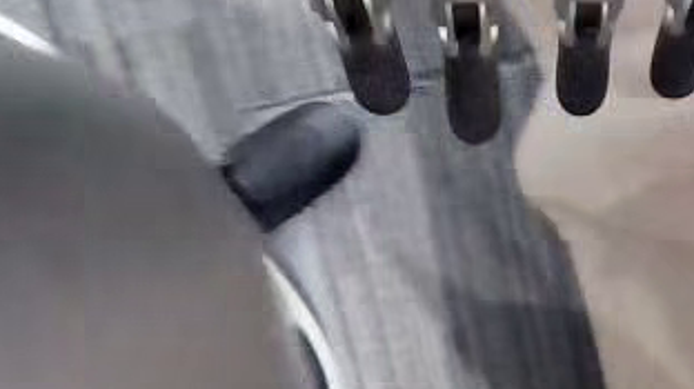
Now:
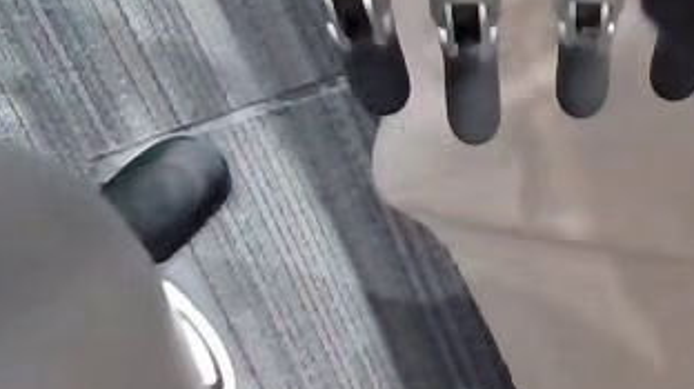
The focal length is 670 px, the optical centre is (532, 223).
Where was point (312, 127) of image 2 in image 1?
[441, 109]
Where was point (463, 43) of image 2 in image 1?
on the gripper
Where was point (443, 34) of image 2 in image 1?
on the gripper
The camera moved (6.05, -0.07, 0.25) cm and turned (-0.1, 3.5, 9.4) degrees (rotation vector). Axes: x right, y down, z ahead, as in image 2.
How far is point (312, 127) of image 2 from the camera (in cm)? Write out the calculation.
Same point in image 1: (441, 109)
Lens distortion: small
With the camera's turn undone = (441, 109) rotated by (0.1, -3.5, -9.4) degrees = (381, 126)
Shift in x = 381 - 312 = 69 px
Pixels from centre = 381 - 532 = -151 px
Depth = (focal length * move right - pixels from centre * move ahead) / shift = (670 * 6.05 - (-151) * 0.25) / 69 = (4053.5 - (-37.75)) / 69 = 4091.25 / 69 = 59.3 cm
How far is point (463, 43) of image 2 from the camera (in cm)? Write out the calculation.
Same point in image 1: it moves with the camera, so can't triangulate
Depth by eye ≈ 14.5 cm
